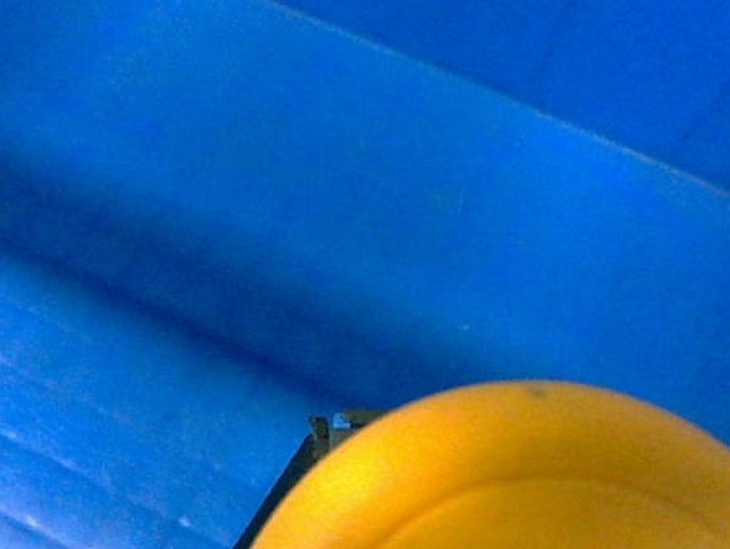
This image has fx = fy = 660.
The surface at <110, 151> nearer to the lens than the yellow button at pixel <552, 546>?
No.
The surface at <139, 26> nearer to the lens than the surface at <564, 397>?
No.
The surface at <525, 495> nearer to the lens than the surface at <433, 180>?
Yes.
